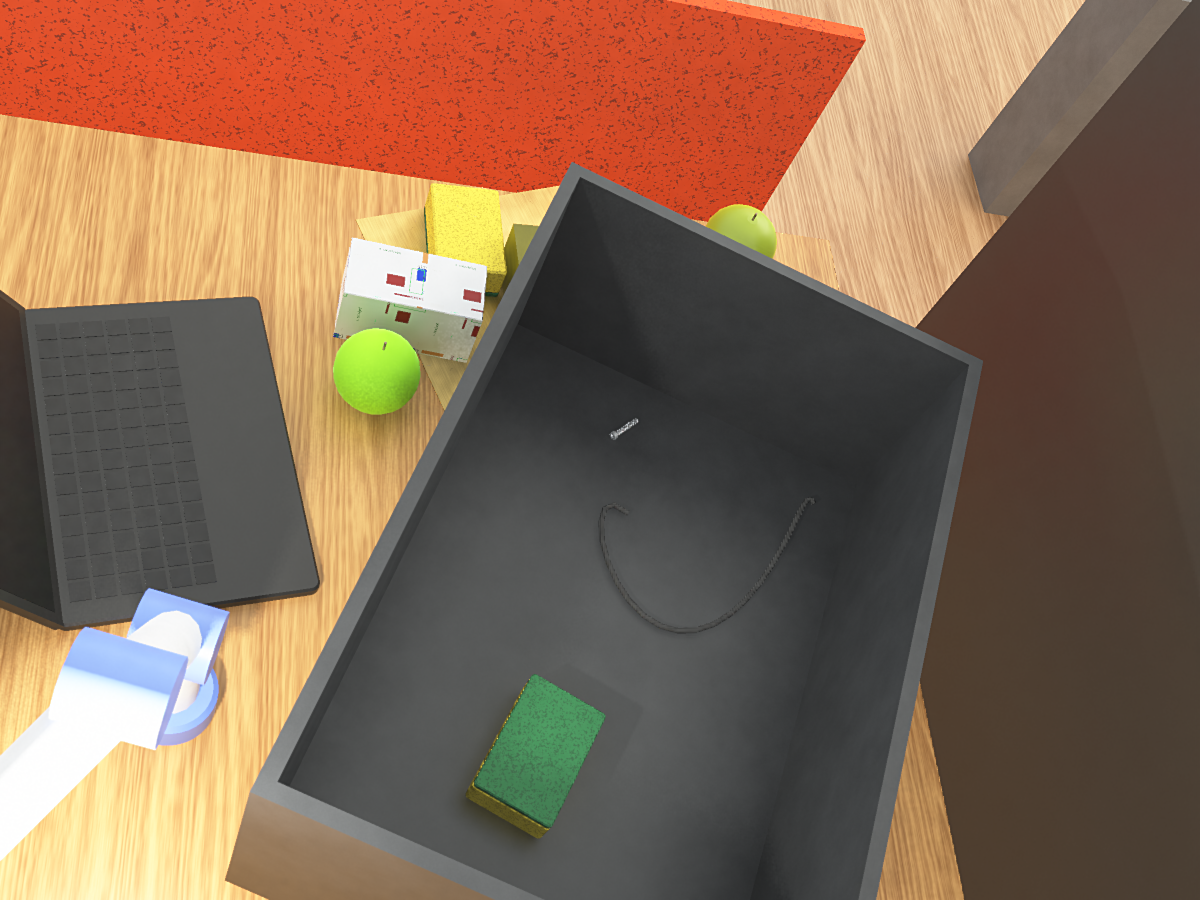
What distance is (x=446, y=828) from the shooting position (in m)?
1.041

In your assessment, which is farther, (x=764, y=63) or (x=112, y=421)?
(x=764, y=63)

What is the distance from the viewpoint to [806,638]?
1.230 metres

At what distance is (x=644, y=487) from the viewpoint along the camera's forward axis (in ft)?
4.138

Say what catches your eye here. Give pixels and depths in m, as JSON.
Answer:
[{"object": "sponge", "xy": [467, 229], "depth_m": 1.310}, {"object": "laptop", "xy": [144, 461], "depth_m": 1.112}]

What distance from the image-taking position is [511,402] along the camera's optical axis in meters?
1.265

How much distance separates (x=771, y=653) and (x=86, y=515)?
23.64 inches

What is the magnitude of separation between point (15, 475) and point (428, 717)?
14.75 inches

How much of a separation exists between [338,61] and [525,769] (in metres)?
0.832

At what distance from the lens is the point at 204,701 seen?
100.4cm

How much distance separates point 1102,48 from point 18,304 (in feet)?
6.271

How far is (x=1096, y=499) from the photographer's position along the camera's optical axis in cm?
133.1

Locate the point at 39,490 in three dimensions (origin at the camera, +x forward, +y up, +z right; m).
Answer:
(1.063, -0.032, -0.447)

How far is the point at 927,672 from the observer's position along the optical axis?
5.247ft

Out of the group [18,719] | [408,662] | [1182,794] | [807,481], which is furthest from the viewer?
[807,481]

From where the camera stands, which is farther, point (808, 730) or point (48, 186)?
point (48, 186)

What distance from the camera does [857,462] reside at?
131.4 centimetres

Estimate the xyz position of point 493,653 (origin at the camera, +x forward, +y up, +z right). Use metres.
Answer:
(1.128, -0.172, -0.090)
